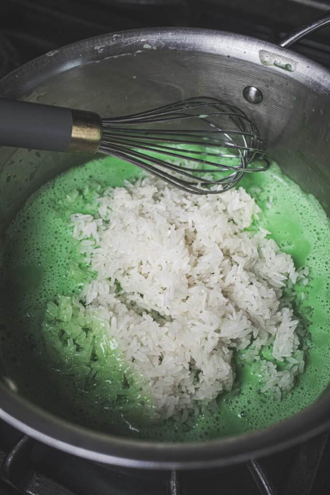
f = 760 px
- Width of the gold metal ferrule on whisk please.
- 26 mm.
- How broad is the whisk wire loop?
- 72 mm.
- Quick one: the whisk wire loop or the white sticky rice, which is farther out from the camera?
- The whisk wire loop.
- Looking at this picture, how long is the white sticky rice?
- 185 mm.
